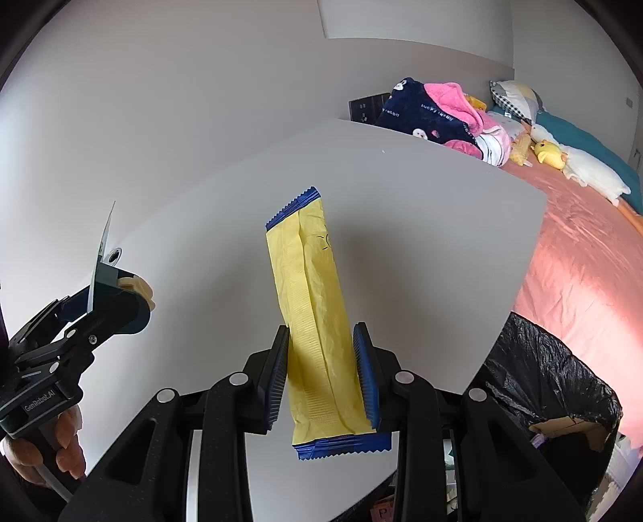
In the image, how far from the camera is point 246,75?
1.100ft

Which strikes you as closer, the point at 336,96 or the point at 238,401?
the point at 238,401

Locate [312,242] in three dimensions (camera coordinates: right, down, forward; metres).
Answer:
(-0.005, -0.016, 0.133)

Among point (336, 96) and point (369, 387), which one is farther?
point (336, 96)

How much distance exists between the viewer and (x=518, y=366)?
0.841 ft

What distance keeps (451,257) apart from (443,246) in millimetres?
15

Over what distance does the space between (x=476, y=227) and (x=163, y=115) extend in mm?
492

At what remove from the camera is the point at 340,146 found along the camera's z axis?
1.337 feet

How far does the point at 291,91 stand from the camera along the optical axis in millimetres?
413

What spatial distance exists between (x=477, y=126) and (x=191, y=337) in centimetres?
70.3

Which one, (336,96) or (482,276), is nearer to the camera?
(482,276)

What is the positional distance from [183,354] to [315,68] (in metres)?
0.575

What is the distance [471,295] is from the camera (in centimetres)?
18.9

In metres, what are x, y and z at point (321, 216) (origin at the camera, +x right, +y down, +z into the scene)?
(-0.001, -0.033, 0.143)

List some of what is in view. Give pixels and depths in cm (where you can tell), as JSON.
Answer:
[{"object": "table", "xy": [422, 225], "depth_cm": 25.1}, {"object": "black bag", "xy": [554, 385]}, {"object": "bed", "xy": [582, 249]}]

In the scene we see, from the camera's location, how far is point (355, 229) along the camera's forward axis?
0.261 metres

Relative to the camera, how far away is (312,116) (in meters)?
0.482

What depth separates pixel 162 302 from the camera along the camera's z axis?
0.778 ft
